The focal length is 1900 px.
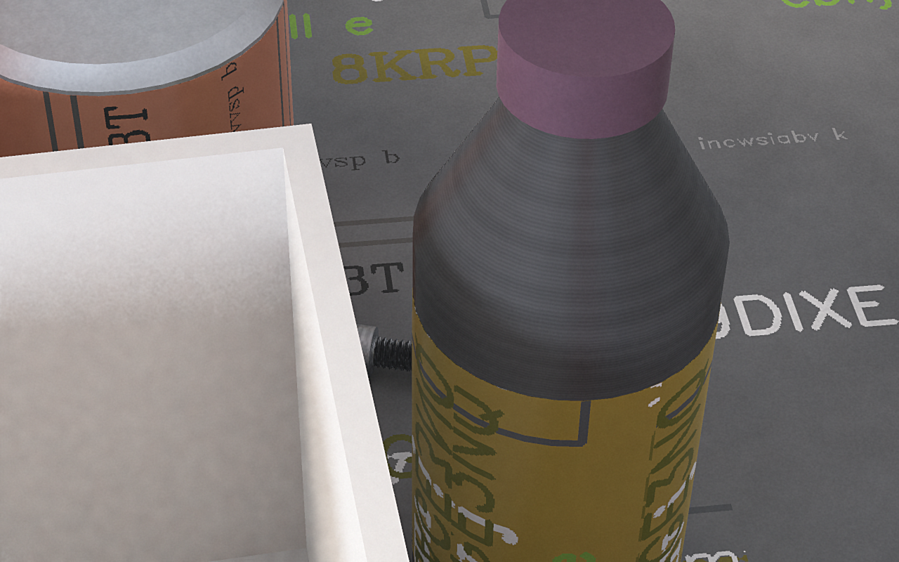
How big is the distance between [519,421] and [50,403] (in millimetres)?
100

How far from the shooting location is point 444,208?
0.344 meters

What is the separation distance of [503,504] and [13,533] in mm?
112

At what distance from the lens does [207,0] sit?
0.402 meters

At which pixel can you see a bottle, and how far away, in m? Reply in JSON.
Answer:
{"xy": [565, 303], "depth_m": 0.332}

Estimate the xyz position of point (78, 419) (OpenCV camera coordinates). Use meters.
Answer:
(-0.076, 0.028, 0.389)

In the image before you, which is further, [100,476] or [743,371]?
[743,371]

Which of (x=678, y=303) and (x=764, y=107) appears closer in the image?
(x=678, y=303)

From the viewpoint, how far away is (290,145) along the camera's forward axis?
0.351 metres

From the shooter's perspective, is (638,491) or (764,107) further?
(764,107)

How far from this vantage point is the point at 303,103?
554 mm

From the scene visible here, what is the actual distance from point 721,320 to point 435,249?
0.164 m

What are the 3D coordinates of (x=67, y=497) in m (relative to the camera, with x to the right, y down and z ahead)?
(-0.081, 0.046, 0.404)

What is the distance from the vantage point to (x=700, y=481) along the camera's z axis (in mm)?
451

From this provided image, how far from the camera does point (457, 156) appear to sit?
1.140ft

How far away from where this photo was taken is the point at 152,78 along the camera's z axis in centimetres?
38.6

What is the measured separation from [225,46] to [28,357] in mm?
76

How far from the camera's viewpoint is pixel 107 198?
0.351 m
